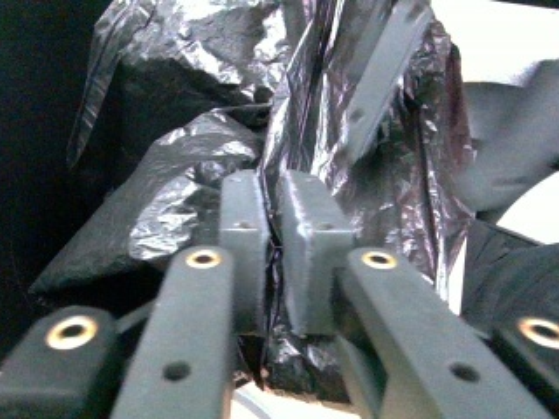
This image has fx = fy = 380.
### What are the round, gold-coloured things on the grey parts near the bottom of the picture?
Brass-coloured ring fittings on the gripper's joints

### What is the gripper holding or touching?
Thin black plastic, like a bin bag

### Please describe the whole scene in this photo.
A dark grey gripper with brass-coloured round fittings reaches in from the bottom of the picture, with its two fingers close together in the middle. Around and beyond them is crumpled, shiny black plastic that looks like a bin bag. There are bright white patches on the right and at the bottom, and the left side is very dark.

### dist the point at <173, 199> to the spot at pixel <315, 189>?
5.4 cm or so.

